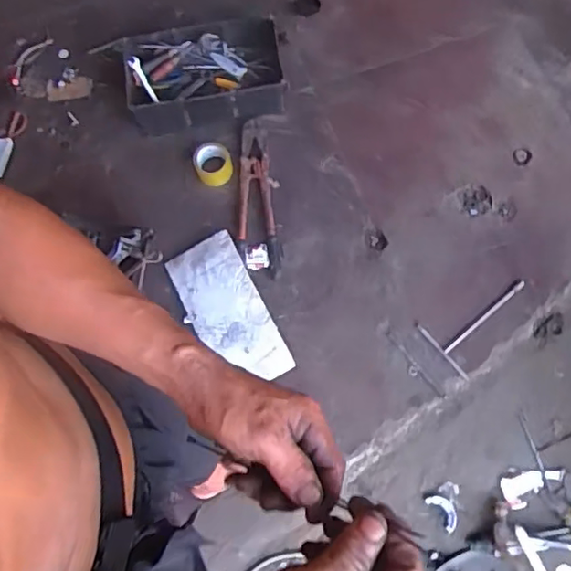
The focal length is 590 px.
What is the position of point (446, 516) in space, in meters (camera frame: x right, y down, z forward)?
(0.359, 0.516, 1.325)

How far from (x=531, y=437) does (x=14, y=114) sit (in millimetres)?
1600

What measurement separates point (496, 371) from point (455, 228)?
0.363 m

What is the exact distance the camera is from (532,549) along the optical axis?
4.236 ft

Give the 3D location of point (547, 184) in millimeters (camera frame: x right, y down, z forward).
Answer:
(670, -259, 1491)

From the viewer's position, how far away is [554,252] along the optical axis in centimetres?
143.1

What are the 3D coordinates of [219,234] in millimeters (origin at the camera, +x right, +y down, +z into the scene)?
(-163, -128, 1470)

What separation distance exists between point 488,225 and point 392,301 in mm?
322

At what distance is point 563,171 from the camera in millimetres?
1494

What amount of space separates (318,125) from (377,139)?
0.168 meters

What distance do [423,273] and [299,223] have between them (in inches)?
13.33

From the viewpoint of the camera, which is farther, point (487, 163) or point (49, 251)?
point (487, 163)

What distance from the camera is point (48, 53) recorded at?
69.66 inches

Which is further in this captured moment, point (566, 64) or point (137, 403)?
point (566, 64)

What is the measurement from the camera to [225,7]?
179.1 centimetres

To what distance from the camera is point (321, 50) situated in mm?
1698

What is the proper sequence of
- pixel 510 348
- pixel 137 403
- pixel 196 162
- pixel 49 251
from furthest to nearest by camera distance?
1. pixel 196 162
2. pixel 510 348
3. pixel 137 403
4. pixel 49 251

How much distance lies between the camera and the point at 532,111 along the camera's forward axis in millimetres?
1549

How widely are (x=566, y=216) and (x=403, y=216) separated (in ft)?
1.319

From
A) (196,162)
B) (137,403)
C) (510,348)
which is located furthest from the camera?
(196,162)

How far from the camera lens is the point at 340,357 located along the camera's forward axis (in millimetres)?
1408

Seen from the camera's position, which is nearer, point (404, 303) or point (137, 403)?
point (137, 403)

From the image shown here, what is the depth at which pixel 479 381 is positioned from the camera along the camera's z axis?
4.525 feet
